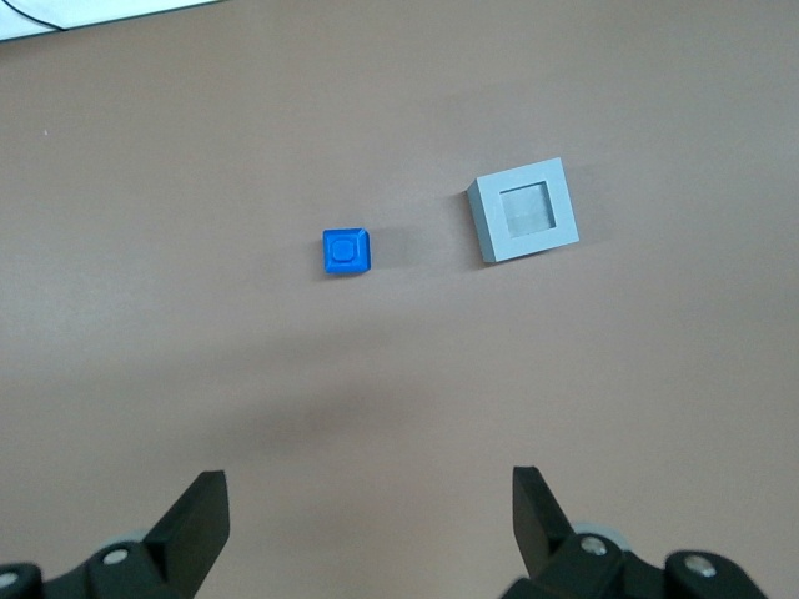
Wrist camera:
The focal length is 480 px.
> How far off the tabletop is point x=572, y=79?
Relative to the tabletop, the height of point x=572, y=79 is 0.0 centimetres.
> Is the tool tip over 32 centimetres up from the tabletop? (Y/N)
Y
